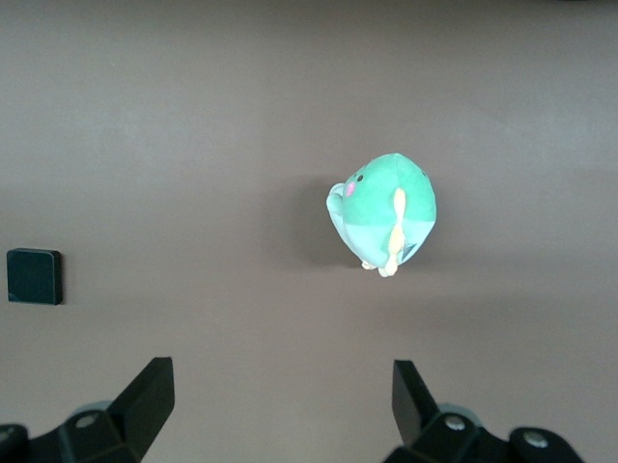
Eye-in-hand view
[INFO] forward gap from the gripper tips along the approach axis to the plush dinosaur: 0.227m.
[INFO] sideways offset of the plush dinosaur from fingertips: Right: 0.086m.
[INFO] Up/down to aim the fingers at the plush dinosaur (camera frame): Up.
